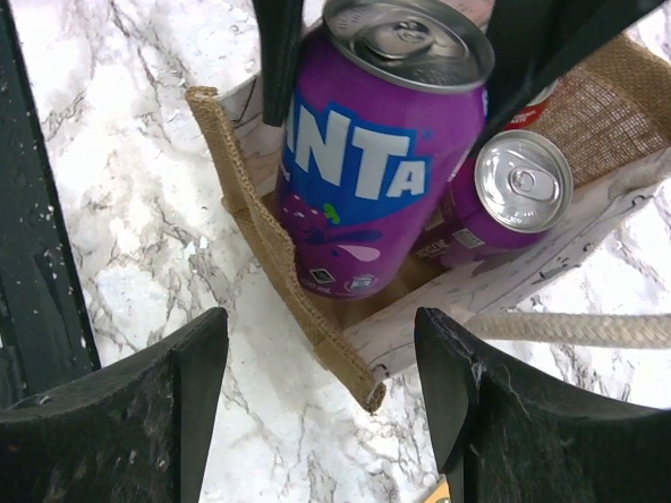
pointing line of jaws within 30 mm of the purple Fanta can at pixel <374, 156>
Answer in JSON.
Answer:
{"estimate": false}
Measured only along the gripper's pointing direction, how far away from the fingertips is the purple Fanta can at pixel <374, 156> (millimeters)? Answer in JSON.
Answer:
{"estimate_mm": 26}
